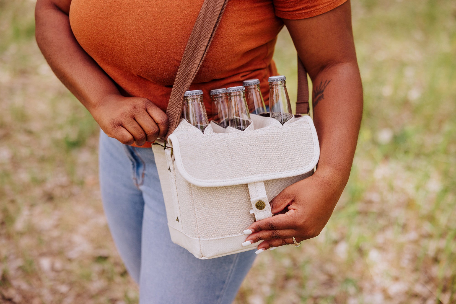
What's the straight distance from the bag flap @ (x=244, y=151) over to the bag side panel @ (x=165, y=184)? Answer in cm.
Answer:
15.1
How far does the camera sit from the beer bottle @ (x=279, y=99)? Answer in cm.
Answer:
70.8
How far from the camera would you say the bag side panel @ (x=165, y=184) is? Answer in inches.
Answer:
28.3
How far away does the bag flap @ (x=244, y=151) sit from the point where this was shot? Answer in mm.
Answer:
649
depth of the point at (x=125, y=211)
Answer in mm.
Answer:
888
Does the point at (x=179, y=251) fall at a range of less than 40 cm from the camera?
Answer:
no
